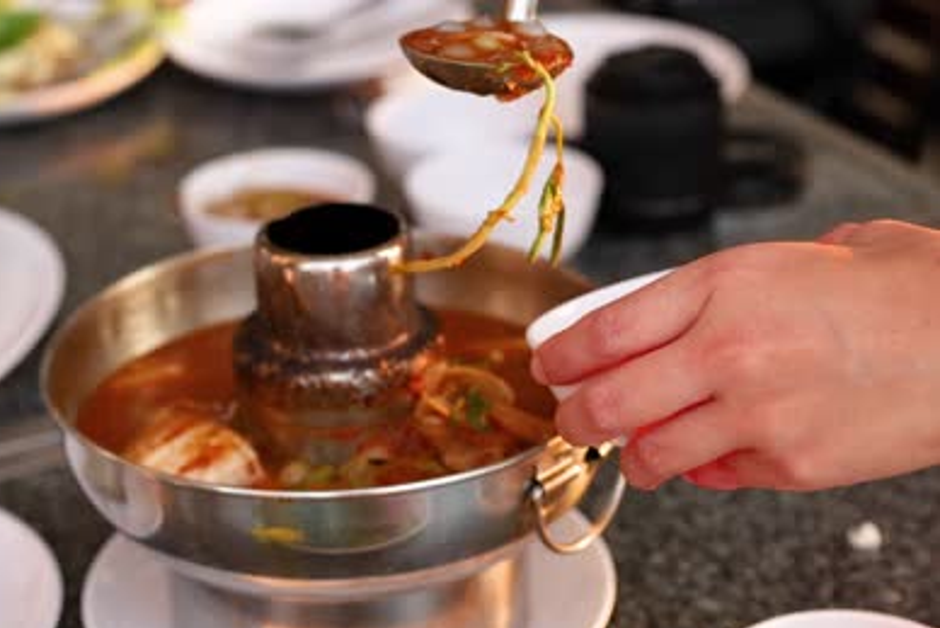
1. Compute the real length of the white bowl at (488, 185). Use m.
I'd say 0.11 m.
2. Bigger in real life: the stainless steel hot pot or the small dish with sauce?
bigger is the stainless steel hot pot
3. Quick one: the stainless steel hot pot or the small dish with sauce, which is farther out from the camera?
The small dish with sauce is the more distant one.
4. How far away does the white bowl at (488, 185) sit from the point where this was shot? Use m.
1.22 m.
